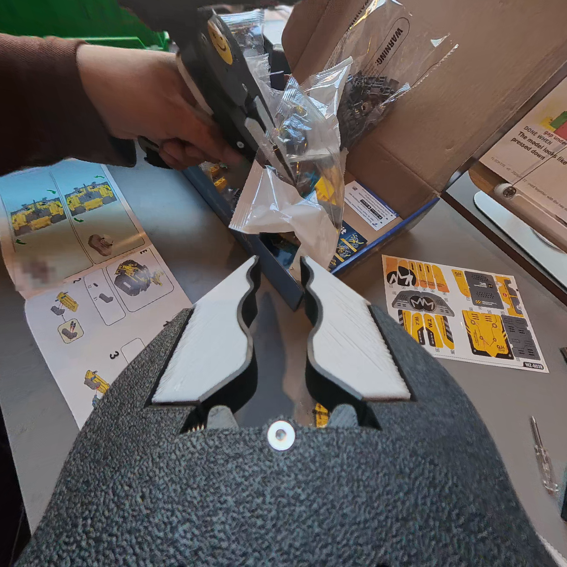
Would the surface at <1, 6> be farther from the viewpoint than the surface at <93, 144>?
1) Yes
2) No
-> 1
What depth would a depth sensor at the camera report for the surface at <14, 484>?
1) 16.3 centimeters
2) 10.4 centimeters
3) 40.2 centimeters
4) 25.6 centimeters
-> 4
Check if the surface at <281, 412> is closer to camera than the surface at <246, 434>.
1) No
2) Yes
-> 1
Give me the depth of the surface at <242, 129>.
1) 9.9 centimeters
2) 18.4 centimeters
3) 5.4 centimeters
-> 2
